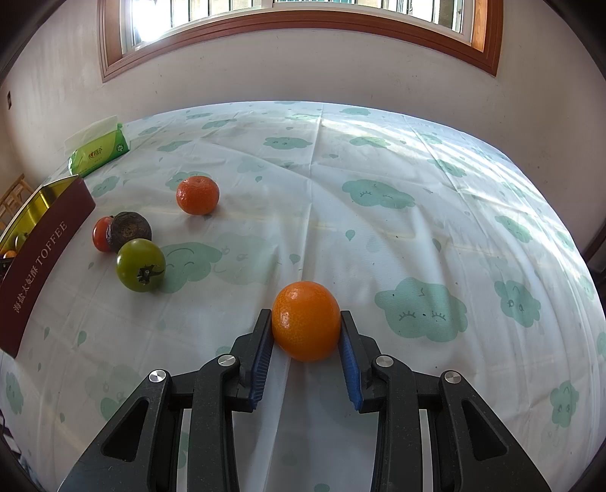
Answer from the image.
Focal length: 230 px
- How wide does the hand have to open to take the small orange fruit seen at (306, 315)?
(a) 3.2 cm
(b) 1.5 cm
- a
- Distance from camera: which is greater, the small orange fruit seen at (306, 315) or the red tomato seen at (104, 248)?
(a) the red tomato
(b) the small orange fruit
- a
